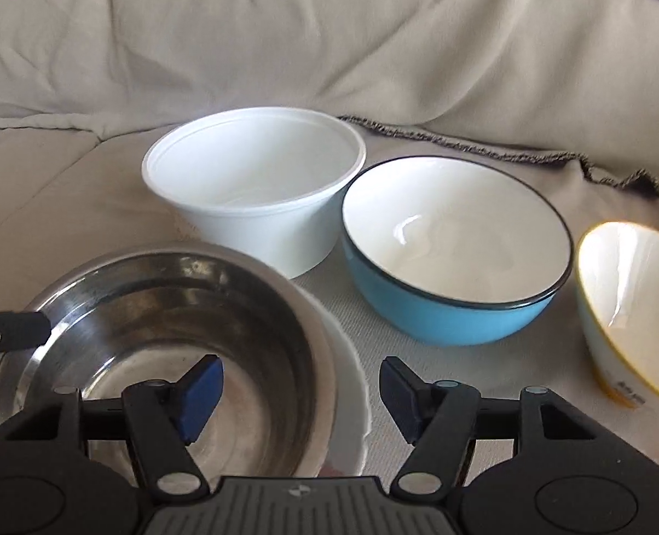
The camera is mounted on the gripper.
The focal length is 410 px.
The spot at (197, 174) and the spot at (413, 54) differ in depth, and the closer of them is the spot at (197, 174).
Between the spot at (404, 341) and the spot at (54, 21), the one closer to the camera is the spot at (404, 341).
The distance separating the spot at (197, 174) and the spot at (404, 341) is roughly eighteen centimetres.
